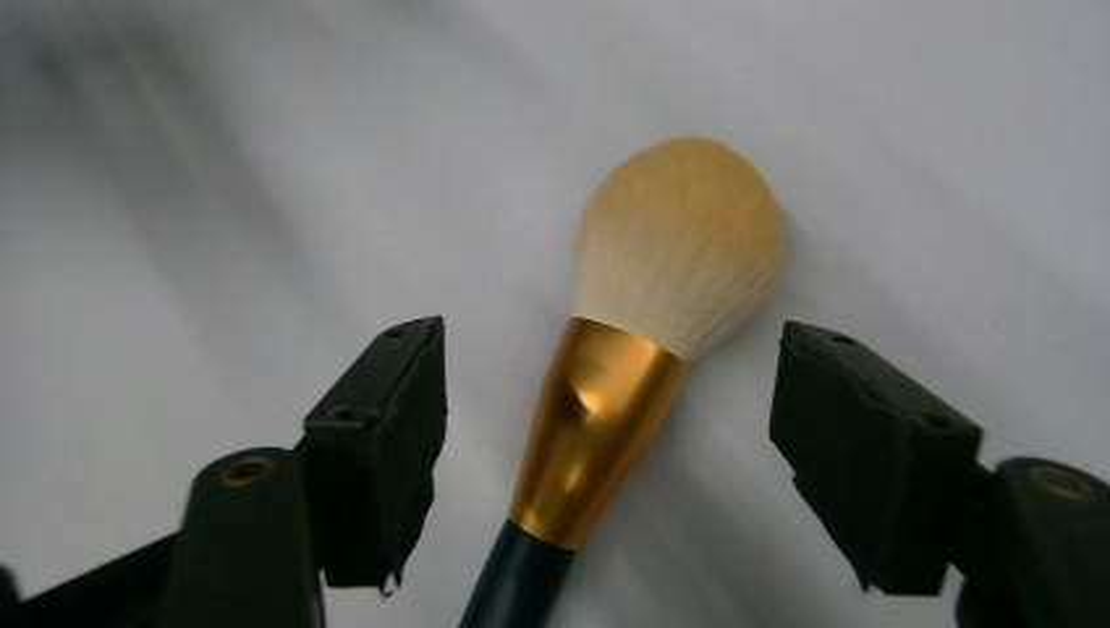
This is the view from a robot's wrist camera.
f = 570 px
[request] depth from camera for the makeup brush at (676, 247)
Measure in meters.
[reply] 0.119 meters
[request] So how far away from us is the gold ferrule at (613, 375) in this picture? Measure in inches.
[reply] 4.8 inches
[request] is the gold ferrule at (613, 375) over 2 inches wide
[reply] No
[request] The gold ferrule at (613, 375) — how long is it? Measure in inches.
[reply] 1.8 inches
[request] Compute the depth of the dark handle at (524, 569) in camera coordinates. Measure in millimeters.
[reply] 118 millimeters
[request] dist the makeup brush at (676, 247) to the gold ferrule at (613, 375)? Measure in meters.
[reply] 0.030 meters
